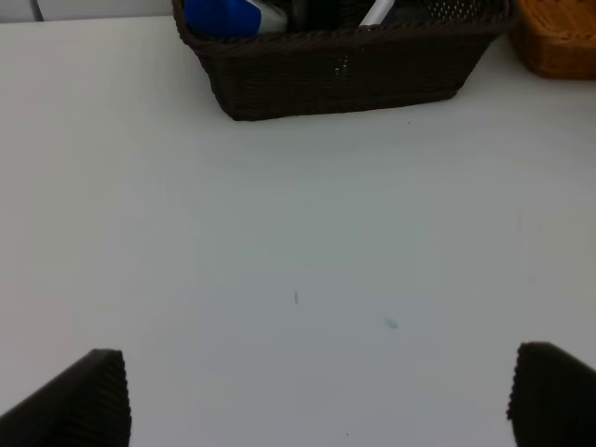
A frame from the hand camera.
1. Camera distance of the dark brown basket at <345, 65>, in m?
0.492 metres, roughly.
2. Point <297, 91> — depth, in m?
Roughly 0.510 metres from the viewpoint.
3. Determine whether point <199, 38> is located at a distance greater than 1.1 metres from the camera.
No.
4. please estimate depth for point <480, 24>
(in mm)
Approximately 479 millimetres.
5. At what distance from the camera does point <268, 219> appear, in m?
Somewhere near 0.465 metres.
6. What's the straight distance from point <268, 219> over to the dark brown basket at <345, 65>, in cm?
I get 15.1 centimetres.
